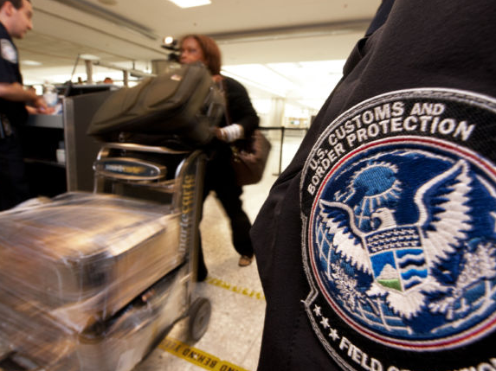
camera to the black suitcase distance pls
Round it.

approx. 1.3 metres

